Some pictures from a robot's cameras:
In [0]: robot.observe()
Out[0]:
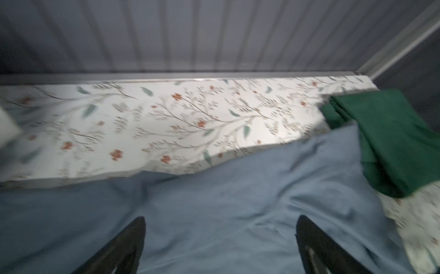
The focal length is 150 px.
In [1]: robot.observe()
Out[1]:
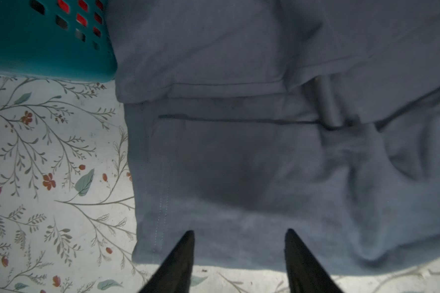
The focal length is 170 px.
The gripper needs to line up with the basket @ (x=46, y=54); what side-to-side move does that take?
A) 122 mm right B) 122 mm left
B
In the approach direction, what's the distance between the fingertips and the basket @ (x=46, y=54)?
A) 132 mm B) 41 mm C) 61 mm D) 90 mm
C
